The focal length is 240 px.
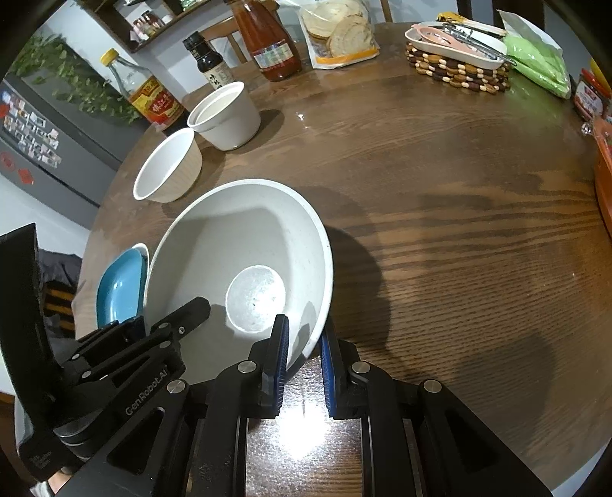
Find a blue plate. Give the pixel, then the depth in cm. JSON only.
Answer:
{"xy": [119, 291], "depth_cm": 24.6}

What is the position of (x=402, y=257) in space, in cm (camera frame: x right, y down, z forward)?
(6.9, -0.3, 15.5)

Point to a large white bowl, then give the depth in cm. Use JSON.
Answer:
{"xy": [236, 236], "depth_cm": 17.6}

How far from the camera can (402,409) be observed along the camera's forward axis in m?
0.06

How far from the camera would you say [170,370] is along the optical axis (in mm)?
96

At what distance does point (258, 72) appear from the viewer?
1.186 feet

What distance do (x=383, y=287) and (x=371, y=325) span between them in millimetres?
27

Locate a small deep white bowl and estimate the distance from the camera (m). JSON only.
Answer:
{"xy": [225, 114], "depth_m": 0.211}

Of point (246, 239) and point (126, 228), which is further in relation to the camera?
point (126, 228)

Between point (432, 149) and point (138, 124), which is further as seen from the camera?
point (138, 124)

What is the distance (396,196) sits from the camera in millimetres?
172

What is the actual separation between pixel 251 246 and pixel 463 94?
30.3 centimetres

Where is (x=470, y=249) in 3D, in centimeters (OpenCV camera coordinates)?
(11.9, -0.8, 13.8)

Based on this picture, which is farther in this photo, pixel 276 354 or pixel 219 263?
pixel 219 263

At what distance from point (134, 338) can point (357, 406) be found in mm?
154

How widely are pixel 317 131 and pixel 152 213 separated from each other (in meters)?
0.26

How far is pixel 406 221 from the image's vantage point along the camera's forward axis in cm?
16.3

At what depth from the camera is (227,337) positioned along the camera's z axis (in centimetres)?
16.6

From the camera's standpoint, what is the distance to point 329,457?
4.82 inches

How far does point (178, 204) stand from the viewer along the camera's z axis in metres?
0.27

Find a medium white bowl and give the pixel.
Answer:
(168,171)
